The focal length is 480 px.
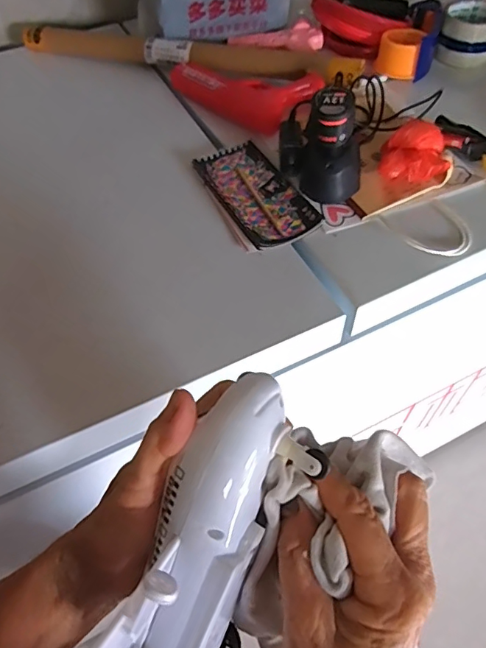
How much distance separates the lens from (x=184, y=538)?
0.214 metres

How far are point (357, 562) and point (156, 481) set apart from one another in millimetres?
97

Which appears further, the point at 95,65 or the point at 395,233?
the point at 95,65

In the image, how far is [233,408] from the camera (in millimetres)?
212

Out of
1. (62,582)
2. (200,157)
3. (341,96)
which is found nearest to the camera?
(62,582)

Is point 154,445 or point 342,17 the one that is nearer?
point 154,445

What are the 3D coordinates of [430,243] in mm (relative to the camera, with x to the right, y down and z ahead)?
(200, -86, 509)

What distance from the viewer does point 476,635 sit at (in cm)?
104.3

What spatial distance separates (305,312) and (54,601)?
0.319 m

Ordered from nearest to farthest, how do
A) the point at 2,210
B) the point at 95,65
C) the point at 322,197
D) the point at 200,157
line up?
the point at 322,197, the point at 200,157, the point at 2,210, the point at 95,65

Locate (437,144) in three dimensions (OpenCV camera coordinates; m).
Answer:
(0.221, -0.205, 0.544)

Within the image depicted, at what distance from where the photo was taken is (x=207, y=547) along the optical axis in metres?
0.212

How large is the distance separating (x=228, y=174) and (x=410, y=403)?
0.500 meters

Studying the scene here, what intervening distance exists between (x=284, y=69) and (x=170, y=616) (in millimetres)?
690

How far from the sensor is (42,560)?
25.7cm

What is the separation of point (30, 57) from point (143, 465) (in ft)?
2.713

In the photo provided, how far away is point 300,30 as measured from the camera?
745 millimetres

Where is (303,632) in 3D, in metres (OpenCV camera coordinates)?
(0.025, 0.130, 0.202)

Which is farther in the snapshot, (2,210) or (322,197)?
(2,210)

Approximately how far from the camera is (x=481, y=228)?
519 mm

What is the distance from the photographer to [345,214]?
54.5cm

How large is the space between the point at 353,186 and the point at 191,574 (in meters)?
0.471

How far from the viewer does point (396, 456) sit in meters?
0.261
